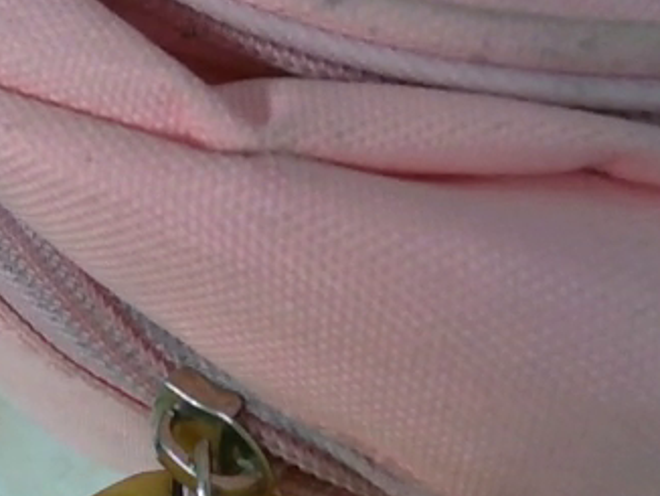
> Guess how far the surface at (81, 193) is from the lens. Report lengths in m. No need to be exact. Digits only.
0.07
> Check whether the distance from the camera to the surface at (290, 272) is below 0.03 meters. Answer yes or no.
no
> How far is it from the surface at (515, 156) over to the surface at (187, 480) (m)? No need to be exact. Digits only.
0.04
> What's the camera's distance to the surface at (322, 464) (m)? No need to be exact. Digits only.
0.08
